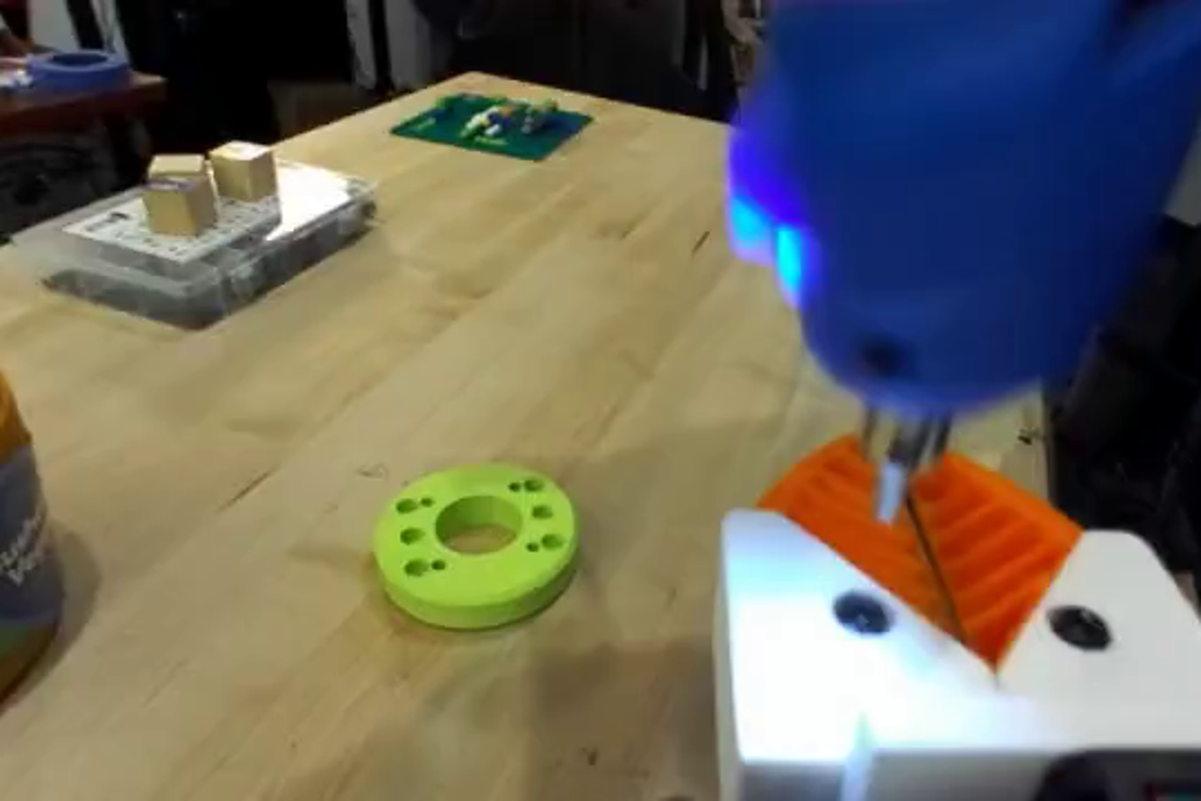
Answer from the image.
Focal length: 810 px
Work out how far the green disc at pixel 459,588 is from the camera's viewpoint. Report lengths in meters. Depth: 0.348 meters.
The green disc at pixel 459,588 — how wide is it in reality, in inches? 3.4 inches
